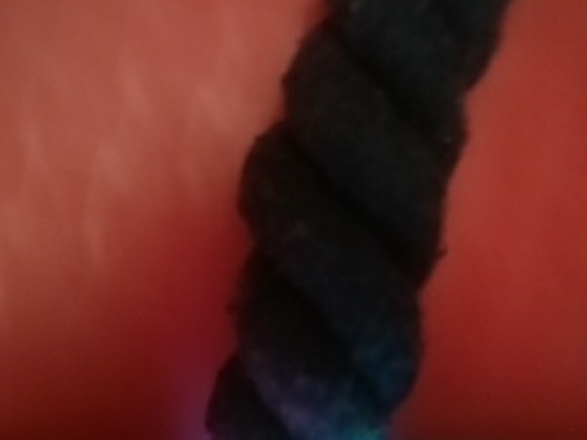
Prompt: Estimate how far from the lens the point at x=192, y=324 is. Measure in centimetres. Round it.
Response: The depth is 8 centimeters.

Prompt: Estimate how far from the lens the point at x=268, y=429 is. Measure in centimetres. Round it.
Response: The depth is 7 centimeters.

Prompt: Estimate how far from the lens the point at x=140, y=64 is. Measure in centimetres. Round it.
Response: The depth is 8 centimeters.

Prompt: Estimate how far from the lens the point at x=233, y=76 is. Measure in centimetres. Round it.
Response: The depth is 8 centimeters.

